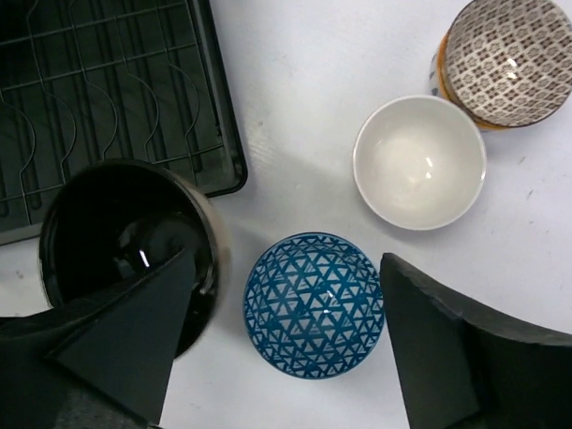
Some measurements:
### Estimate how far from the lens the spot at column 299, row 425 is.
around 37.1 cm

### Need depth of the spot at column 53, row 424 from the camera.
around 7.1 cm

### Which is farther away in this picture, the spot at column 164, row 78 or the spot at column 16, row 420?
the spot at column 164, row 78

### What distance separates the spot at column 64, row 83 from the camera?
around 34.3 cm

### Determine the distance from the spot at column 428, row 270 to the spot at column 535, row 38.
around 23.6 cm

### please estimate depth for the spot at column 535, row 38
around 32.4 cm

